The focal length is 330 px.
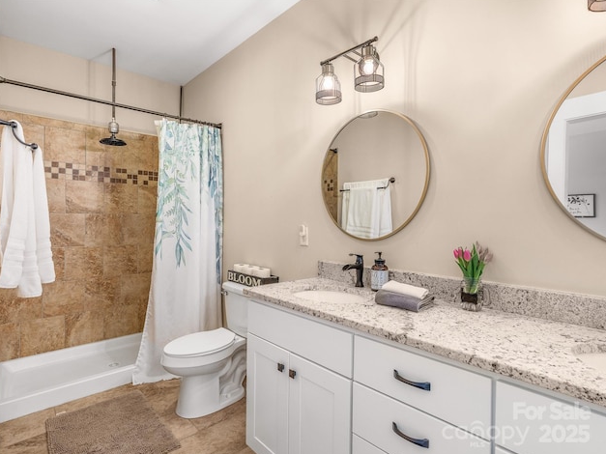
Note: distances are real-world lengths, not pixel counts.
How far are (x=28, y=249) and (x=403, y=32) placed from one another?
233 centimetres

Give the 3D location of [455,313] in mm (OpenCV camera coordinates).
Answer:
(579, 328, 1233)

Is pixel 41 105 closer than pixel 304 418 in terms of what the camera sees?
No

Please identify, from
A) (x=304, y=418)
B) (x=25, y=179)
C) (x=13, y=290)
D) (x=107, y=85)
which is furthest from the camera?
(x=107, y=85)

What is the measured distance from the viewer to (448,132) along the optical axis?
1469 millimetres

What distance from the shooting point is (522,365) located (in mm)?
771

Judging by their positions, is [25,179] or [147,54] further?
[147,54]

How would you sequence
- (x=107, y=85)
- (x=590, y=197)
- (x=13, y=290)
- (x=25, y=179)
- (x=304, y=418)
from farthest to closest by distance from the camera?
(x=107, y=85) > (x=13, y=290) > (x=25, y=179) > (x=304, y=418) > (x=590, y=197)

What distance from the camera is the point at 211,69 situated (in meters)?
3.03

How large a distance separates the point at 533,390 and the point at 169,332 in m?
2.45

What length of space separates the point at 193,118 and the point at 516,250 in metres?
3.06

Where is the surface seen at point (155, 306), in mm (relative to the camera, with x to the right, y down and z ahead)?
(-1138, 614, 2510)

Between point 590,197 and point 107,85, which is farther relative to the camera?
point 107,85

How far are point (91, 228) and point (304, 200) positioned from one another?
2.07 metres

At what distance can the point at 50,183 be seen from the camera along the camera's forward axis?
2718mm

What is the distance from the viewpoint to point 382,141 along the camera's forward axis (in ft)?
5.61

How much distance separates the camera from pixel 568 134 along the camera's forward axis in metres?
1.15

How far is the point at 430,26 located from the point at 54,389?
3.08m

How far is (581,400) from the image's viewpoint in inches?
27.3

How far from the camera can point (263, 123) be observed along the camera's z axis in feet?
8.04

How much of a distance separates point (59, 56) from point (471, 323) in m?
3.64

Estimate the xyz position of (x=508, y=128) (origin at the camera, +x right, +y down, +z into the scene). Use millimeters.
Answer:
(817, -389, 1291)

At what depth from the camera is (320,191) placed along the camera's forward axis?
2.05m
